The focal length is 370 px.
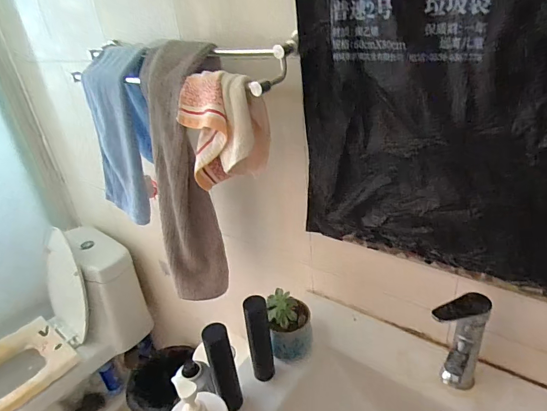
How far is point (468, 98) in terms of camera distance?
0.487 metres

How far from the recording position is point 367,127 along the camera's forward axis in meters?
0.588

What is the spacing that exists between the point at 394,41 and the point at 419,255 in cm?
35.3

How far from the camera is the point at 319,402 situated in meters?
0.695

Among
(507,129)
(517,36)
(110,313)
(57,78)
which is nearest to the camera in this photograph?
(517,36)

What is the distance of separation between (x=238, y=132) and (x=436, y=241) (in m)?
0.371

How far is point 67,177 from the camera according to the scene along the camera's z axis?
156.6 centimetres

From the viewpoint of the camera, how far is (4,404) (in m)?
1.081

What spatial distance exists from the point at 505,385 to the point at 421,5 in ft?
2.000

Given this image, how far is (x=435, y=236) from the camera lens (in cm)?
60.5

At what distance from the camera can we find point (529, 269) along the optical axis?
0.532 meters

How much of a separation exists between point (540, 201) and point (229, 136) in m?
0.447

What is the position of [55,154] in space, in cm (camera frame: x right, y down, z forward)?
(-89.7, -20.8, 150.9)

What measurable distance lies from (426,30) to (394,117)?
4.88 inches

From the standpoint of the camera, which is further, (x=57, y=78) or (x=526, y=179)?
(x=57, y=78)

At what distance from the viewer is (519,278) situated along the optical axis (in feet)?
1.799

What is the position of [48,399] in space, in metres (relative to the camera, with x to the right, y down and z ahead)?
(-0.731, 0.629, 1.187)

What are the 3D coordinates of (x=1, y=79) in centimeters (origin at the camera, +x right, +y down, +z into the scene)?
(-95.4, -44.0, 128.4)

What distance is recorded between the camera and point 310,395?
693 mm

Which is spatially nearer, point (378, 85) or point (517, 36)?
point (517, 36)

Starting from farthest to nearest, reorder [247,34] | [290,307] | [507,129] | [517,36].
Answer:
[247,34] > [290,307] > [507,129] > [517,36]

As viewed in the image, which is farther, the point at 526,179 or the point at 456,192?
the point at 456,192

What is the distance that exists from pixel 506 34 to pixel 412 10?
0.381 feet
